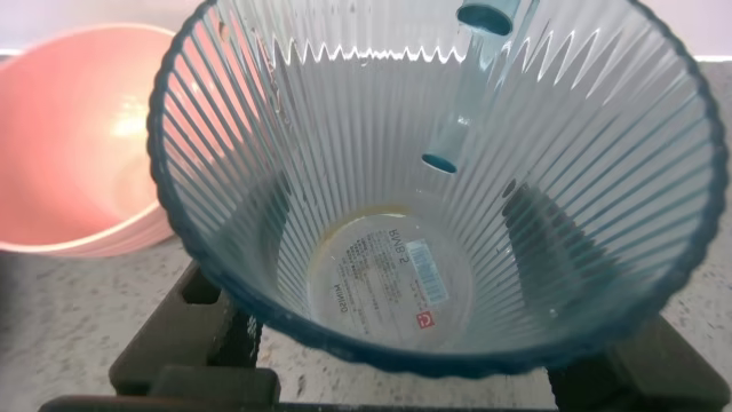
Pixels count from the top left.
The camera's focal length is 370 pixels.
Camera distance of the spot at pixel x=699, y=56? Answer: 318 millimeters.
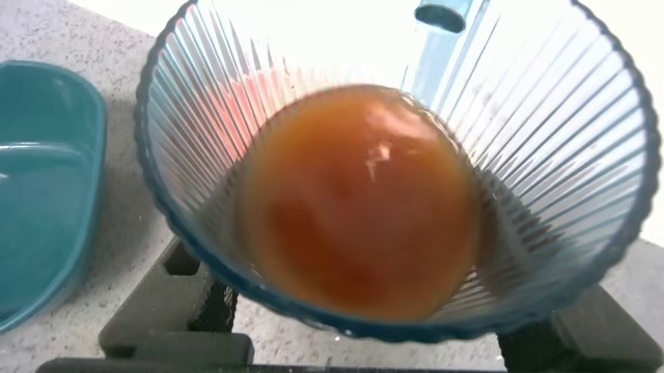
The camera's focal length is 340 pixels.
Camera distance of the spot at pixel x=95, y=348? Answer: 248 millimeters.
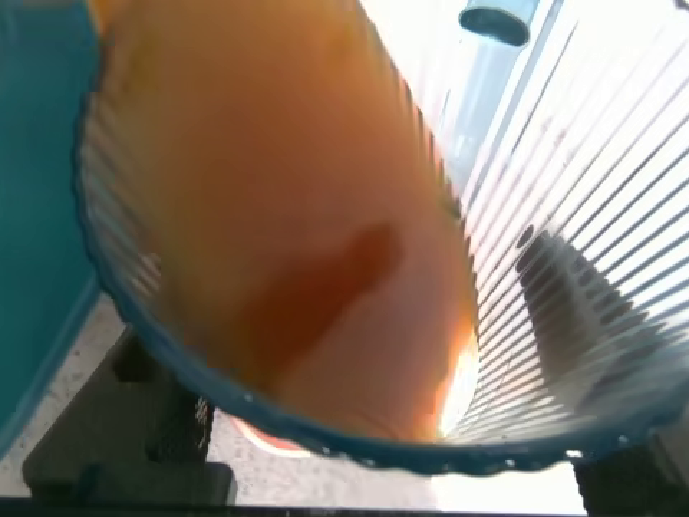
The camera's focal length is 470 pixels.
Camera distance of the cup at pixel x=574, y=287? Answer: 109 millimeters.
